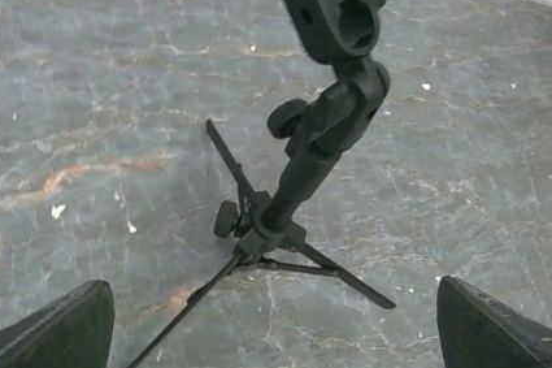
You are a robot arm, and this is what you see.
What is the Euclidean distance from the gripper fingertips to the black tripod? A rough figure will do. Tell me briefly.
The black tripod is 73 millimetres away.
